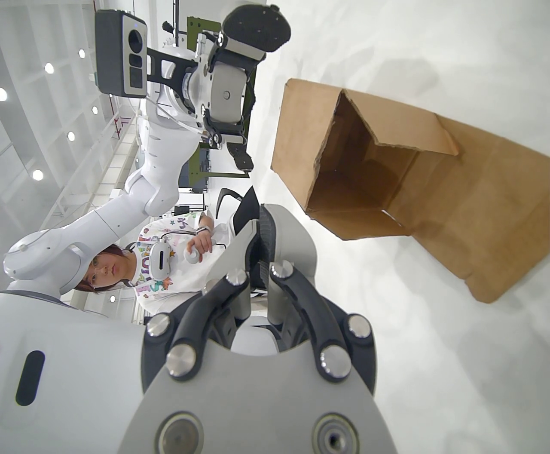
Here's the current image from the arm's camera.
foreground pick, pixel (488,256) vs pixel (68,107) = Pixel (488,256).
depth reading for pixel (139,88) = 7.3 inches.
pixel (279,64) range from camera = 14.6 inches.
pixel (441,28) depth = 4.9 inches.
